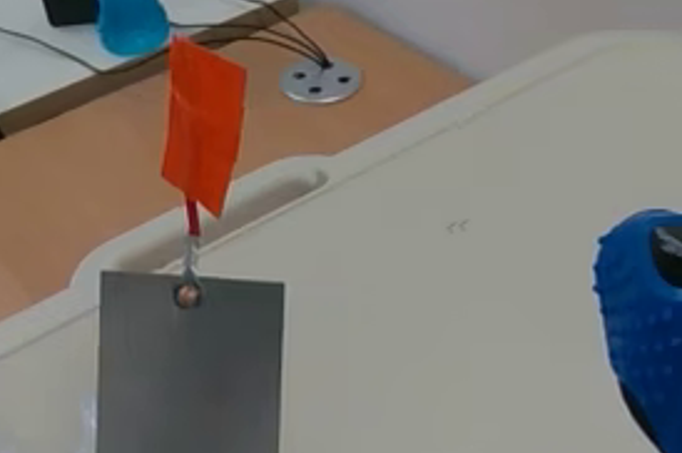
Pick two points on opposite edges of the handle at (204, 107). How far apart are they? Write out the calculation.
Real size ≈ 3.2 cm
Edge pixels: (198, 204), (208, 50)
Apparent size = √((208 − 198)² + (204 − 50)²) = 154 px
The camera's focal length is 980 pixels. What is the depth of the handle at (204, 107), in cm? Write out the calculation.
Distance = focal length × real size ÷ apparent size = 980 × 3.2 ÷ 154 = 20.4 cm
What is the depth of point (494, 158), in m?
0.437
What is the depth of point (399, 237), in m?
0.403
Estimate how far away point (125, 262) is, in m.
0.412
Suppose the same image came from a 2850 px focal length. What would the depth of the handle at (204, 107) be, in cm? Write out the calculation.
Distance = focal length × real size ÷ apparent size = 2850 × 3.2 ÷ 154 = 59.2 cm
